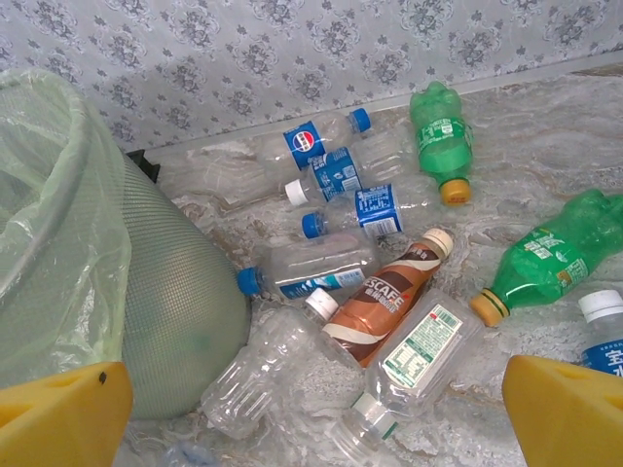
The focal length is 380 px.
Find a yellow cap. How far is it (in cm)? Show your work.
Location: (490, 308)
Endpoints: (478, 295), (500, 320)
Span in the image = √((500 - 478)² + (320 - 295)²) = 33 px
Real span ≈ 2.9 cm
Depth = focal length × real span / span in the image = 380 × 2.9 / 33 = 33.4 cm
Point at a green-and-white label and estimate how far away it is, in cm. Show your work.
Location: (407, 364)
Endpoints: (393, 379), (452, 314)
Span in the image = √((452 - 393)² + (379 - 314)²) = 88 px
Real span ≈ 7.5 cm
Depth = focal length × real span / span in the image = 380 × 7.5 / 88 = 32.4 cm
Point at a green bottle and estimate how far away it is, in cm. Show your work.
Location: (563, 250)
Endpoints: (531, 231), (574, 286)
Span in the image = √((574 - 531)² + (286 - 231)²) = 70 px
Real span ≈ 5.8 cm
Depth = focal length × real span / span in the image = 380 × 5.8 / 70 = 31.5 cm
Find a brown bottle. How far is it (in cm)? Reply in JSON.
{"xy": [364, 321], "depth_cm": 34.9}
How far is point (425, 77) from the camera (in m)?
0.546
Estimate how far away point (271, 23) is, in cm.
48.6
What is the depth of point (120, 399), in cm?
9.0
